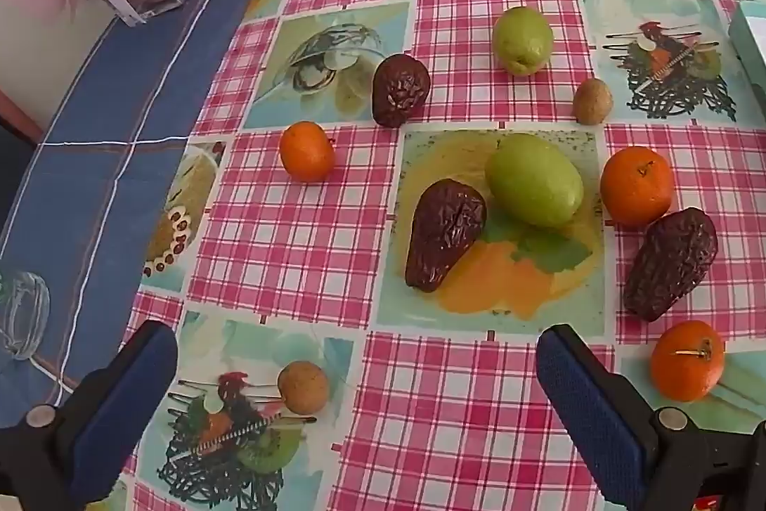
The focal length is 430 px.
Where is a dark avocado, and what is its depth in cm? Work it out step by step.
Location: (444, 234)
Edge pixels: (420, 289), (462, 184)
Size in the image = √((462 - 420)² + (289 - 184)²) = 113 px
Actual size ≈ 5.3 cm
Depth = focal length · actual size / size in the image = 430 · 5.3 / 113 = 20.2 cm
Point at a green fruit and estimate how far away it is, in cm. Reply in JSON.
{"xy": [533, 179], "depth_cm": 18.2}
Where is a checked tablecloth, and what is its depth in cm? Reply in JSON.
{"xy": [451, 462], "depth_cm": 16.3}
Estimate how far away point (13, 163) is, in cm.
106.0
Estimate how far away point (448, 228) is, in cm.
19.1
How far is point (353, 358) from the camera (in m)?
0.205
